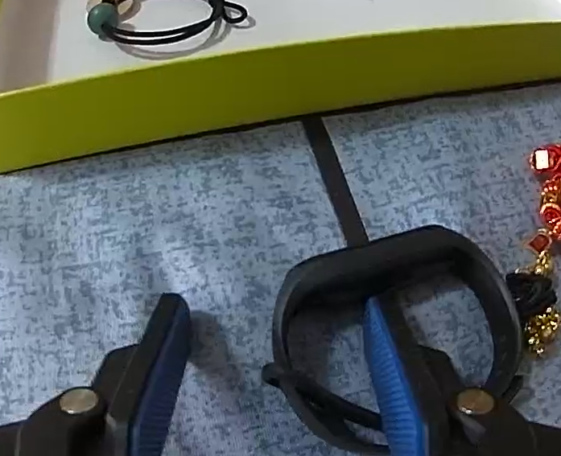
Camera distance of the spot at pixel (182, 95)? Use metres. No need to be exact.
0.14 metres

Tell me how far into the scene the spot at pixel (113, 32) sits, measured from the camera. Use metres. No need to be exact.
0.17 metres

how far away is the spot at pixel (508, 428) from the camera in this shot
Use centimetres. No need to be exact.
7 centimetres

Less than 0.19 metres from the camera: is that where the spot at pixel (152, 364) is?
Yep

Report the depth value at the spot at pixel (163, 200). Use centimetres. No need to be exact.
14 centimetres

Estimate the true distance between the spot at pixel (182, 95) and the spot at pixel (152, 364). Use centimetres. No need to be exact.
8 centimetres

